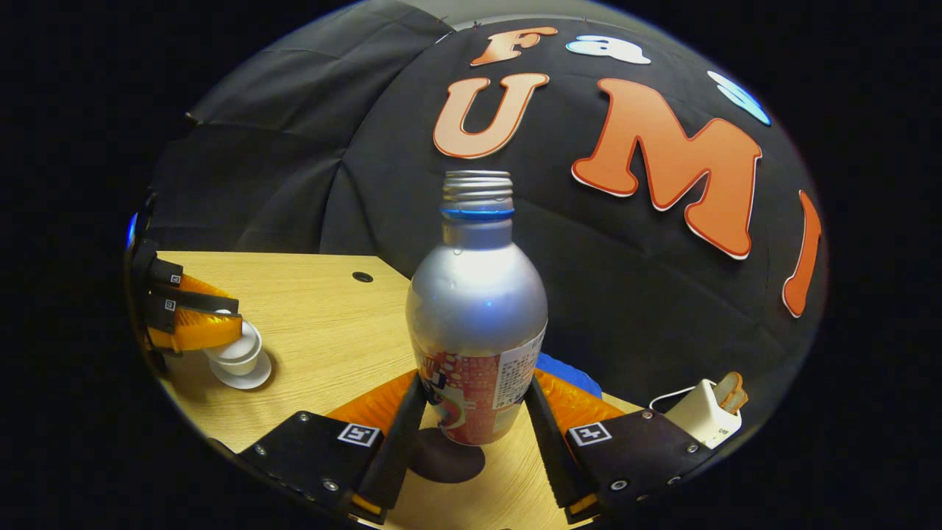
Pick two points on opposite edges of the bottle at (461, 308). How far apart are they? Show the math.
Actual span ~ 5.3 cm
Edges: (406, 308), (546, 308)
Apparent span = 546 - 406 = 140 px
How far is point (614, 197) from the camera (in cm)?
31.0
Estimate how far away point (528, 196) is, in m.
0.40
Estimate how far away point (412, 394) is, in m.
0.10
